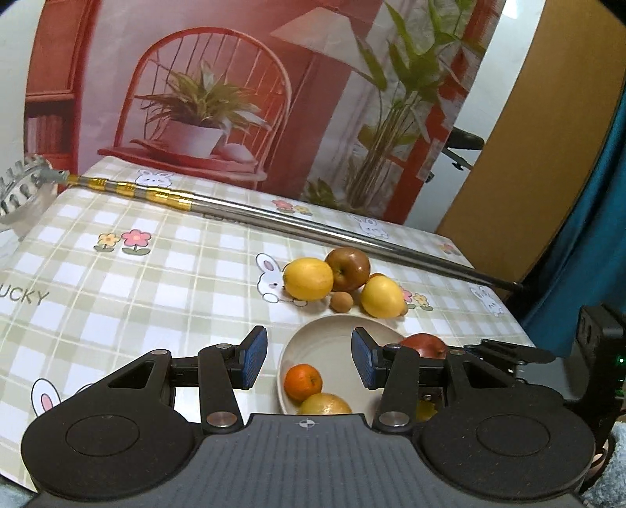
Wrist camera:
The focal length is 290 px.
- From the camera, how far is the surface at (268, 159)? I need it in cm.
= 74.1
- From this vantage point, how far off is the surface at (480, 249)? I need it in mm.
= 742
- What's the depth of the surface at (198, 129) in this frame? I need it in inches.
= 24.9
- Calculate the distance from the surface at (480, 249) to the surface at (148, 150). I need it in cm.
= 94.7
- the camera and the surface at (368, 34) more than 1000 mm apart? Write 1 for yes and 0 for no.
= 0
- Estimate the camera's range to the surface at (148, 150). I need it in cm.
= 62.5
